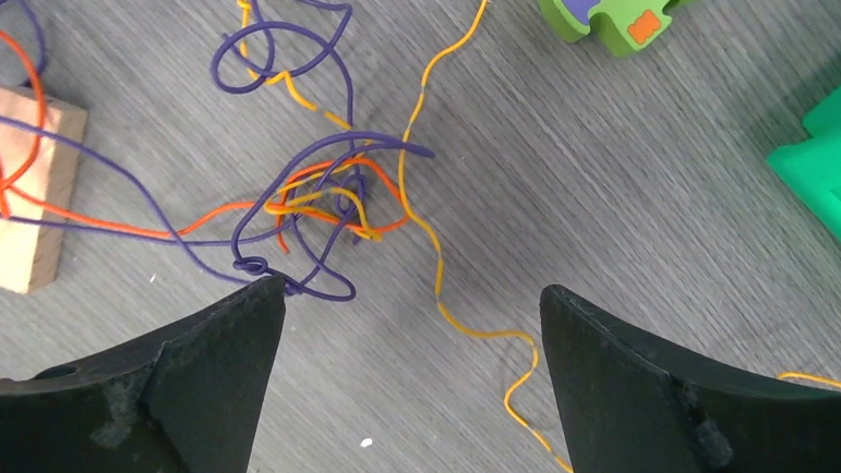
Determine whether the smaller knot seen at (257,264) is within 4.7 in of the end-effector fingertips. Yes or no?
Yes.
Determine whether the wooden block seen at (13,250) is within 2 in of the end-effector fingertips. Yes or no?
No.
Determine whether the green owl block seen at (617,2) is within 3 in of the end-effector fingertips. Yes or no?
No.
